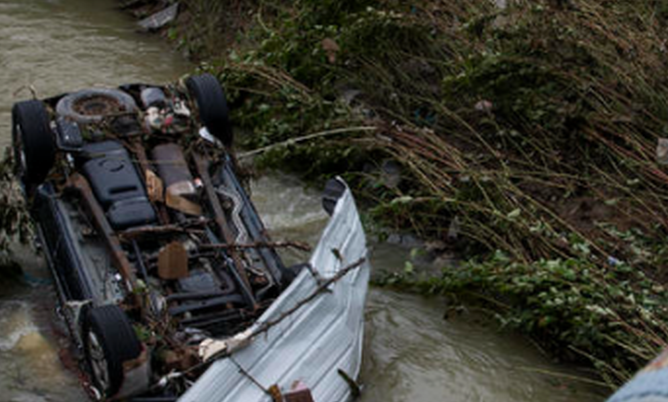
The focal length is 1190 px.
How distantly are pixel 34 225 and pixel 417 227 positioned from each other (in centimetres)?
253

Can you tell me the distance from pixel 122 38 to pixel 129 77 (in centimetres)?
131

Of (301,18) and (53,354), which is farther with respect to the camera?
(301,18)

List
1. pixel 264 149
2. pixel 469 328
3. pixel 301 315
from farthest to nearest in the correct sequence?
pixel 264 149
pixel 469 328
pixel 301 315

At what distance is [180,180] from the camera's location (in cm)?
745

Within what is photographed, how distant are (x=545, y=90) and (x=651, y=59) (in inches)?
32.0

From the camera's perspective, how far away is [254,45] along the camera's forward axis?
1131 centimetres

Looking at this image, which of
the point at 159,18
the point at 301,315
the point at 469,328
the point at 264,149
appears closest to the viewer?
the point at 301,315

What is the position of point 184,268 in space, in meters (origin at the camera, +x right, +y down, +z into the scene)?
(-0.81, 0.37, 6.65)

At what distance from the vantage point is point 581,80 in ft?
27.5

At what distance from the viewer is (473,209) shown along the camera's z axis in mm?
8092

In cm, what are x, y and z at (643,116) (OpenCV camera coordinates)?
(215, -59, 812)

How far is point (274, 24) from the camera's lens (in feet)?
37.6

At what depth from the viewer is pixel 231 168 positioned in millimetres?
7731

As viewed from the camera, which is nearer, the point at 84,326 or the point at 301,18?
the point at 84,326

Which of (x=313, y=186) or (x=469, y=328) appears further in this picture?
(x=313, y=186)

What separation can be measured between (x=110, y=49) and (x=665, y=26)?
19.5 feet

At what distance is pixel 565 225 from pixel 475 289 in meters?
0.77

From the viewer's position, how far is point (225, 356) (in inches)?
241

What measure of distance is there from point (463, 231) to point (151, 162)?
211 centimetres

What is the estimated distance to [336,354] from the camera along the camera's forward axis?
6.50 meters

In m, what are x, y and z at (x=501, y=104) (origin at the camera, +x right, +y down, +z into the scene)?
(1.24, -0.72, 8.75)

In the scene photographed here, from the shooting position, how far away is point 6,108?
1092 centimetres
